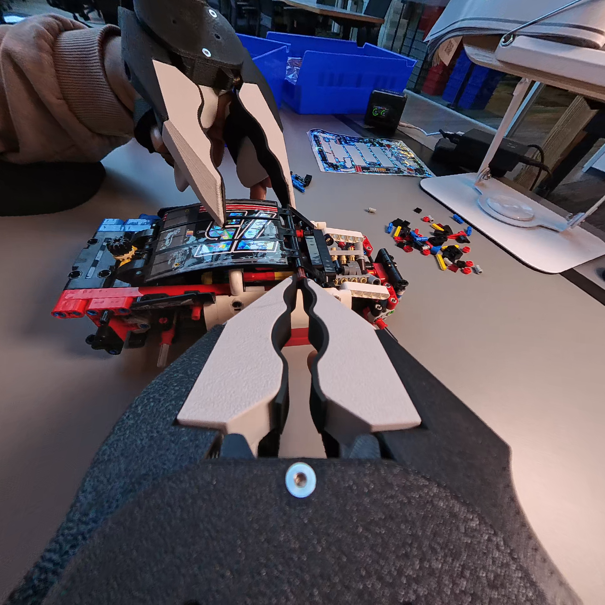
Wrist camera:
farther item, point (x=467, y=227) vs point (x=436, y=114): point (x=436, y=114)
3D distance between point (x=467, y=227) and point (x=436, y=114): 402.4 centimeters
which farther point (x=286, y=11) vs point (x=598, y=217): point (x=286, y=11)
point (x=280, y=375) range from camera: 7.6 centimeters
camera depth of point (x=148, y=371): 17.1 centimeters
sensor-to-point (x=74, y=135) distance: 23.8 centimeters
